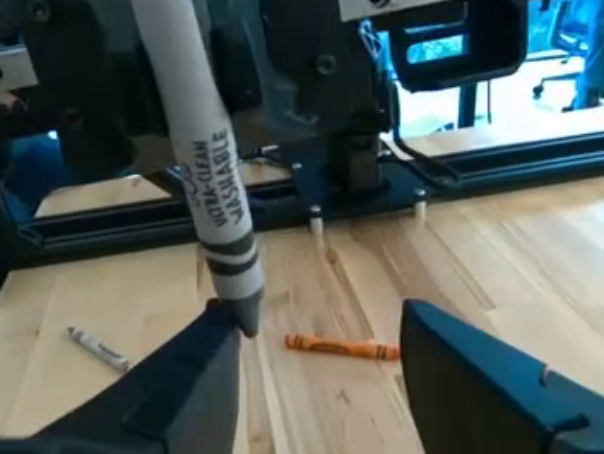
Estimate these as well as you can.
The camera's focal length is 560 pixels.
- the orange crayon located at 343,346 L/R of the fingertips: right
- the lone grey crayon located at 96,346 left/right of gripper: left
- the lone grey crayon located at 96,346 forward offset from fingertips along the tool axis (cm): 27.1
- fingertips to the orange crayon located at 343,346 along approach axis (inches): 9.9
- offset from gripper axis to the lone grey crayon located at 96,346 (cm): left: 14.9 / down: 18.0
